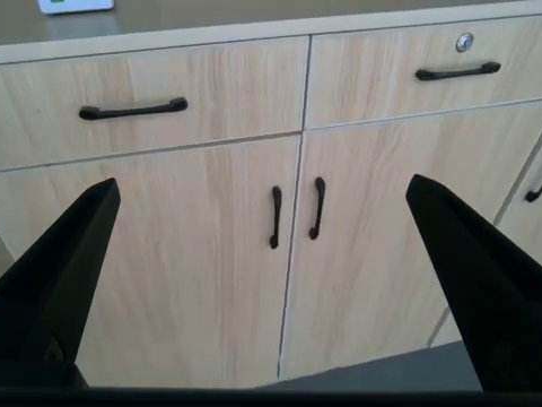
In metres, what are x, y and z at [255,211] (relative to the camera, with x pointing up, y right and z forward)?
(-0.016, -0.027, 0.654)

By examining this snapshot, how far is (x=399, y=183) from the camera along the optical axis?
0.73m

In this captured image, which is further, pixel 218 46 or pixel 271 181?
pixel 271 181

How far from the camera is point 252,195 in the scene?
0.62m

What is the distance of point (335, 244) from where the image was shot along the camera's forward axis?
0.79m

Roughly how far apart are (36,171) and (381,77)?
500mm

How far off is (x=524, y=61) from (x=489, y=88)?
0.06 meters

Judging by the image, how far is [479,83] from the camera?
0.62m

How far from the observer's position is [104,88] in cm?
43.2

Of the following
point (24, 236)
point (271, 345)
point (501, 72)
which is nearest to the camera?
point (24, 236)

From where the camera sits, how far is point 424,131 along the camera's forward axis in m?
0.66

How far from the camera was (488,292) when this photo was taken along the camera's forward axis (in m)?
0.09

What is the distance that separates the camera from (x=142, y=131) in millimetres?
485

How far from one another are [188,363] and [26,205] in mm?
608

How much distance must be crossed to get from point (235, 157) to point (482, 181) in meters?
0.55

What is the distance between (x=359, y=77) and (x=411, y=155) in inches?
8.37

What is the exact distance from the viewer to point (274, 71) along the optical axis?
493 millimetres

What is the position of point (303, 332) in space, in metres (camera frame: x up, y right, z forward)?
(-0.350, 0.086, 1.013)

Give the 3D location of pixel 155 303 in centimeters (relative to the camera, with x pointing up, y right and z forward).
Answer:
(-20.2, -23.2, 73.1)

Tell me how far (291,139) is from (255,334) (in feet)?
1.86

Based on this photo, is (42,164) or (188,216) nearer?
(42,164)

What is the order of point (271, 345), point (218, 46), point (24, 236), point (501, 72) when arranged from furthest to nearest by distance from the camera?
1. point (271, 345)
2. point (501, 72)
3. point (24, 236)
4. point (218, 46)

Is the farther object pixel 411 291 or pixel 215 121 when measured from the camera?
pixel 411 291
